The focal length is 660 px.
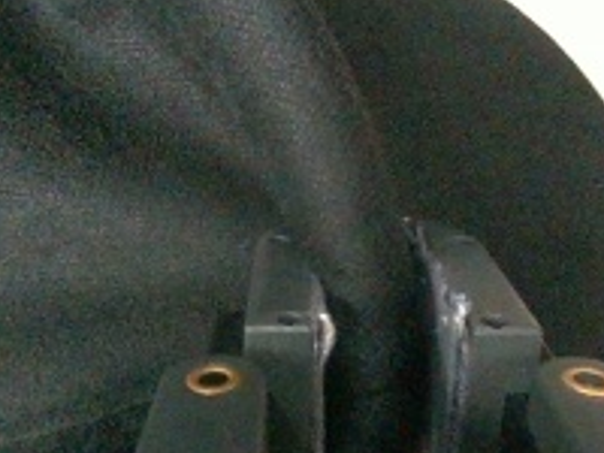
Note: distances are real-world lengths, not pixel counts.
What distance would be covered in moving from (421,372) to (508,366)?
0.015 m

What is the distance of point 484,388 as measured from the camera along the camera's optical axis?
0.078 meters

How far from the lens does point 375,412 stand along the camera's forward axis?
0.087 metres

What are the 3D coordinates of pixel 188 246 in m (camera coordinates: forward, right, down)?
(0.136, -0.023, 0.004)

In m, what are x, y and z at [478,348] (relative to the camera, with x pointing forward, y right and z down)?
(0.077, 0.021, 0.014)

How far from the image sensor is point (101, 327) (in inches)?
5.30

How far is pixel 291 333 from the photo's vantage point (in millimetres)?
78

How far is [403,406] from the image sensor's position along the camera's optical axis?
0.088 meters

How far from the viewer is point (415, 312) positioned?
0.297 feet

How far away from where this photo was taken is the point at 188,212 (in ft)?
0.450

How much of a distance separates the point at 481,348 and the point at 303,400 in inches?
0.87

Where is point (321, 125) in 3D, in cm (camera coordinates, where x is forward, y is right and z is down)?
(8.8, 0.3, -1.3)

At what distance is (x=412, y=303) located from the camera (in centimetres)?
9.1

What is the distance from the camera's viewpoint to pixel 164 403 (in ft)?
0.229
